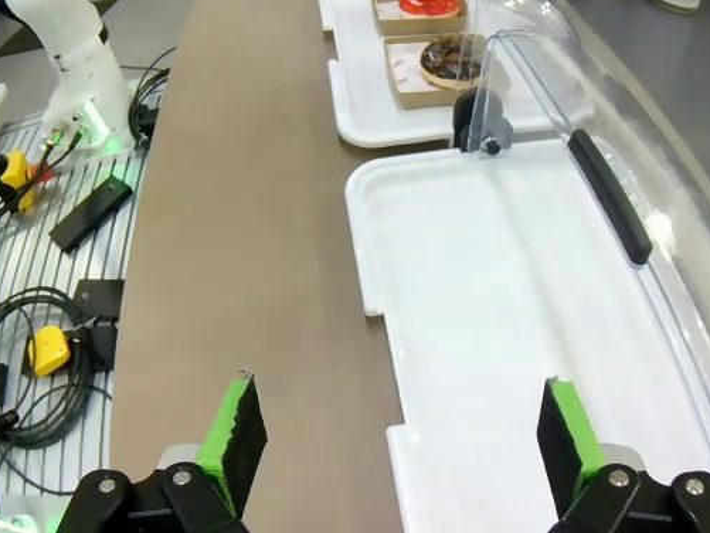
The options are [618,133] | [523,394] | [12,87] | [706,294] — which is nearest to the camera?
[706,294]

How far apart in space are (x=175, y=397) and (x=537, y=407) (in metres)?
0.307

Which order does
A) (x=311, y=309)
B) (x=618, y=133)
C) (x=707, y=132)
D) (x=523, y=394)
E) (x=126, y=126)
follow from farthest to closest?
(x=707, y=132)
(x=126, y=126)
(x=311, y=309)
(x=523, y=394)
(x=618, y=133)

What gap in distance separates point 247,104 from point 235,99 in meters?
0.023

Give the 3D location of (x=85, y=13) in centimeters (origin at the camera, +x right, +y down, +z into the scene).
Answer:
(-45.6, -41.7, 70.2)

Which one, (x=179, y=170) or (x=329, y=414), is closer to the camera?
(x=329, y=414)

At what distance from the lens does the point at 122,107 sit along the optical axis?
2.748 ft

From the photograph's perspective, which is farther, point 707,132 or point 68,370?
point 707,132

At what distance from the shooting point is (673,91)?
1.917 meters

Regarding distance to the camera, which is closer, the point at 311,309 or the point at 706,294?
the point at 706,294

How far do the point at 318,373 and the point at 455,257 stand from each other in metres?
0.167

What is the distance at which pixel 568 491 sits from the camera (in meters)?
0.099

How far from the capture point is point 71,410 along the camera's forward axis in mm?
559

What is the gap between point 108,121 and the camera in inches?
32.49

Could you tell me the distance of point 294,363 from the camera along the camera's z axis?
0.434m

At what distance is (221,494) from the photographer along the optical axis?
9.8 cm

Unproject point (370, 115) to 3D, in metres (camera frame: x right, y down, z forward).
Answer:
(0.018, -0.182, 0.601)

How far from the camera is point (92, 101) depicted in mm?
791

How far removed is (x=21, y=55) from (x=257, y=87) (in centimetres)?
325.0

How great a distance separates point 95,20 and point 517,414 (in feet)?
2.837

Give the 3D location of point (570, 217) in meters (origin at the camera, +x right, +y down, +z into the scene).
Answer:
(0.219, -0.049, 0.489)

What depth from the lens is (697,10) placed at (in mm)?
2403

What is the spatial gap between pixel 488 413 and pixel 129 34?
3011mm
